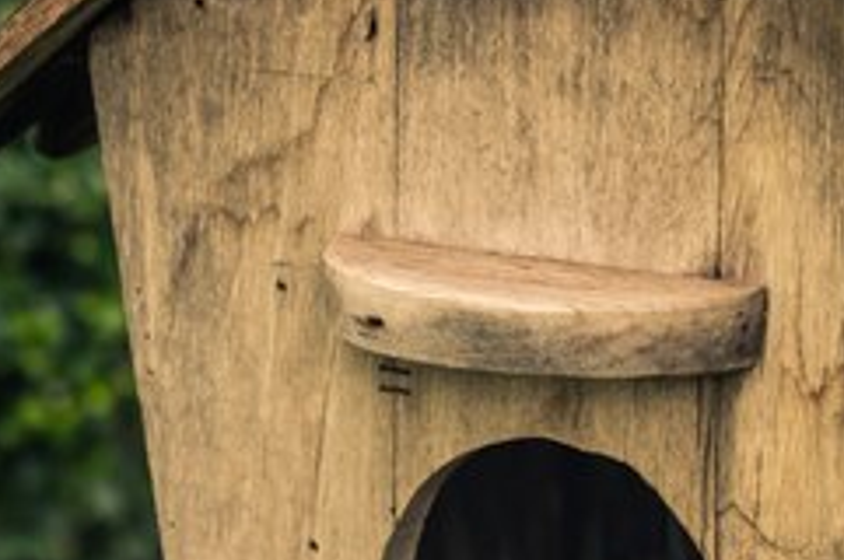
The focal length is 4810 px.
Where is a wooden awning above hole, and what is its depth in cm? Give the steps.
Pixel: (537, 313)
Edges: (334, 292), (761, 337)
Apparent size = √((761 - 334)² + (337 - 292)²) = 429 px
Physical size ≈ 7.6 cm
Depth = focal length · physical size / apparent size = 4810 · 7.6 / 429 = 85.2 cm
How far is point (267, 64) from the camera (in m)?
0.890
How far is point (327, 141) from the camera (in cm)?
88.8
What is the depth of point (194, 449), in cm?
91.8
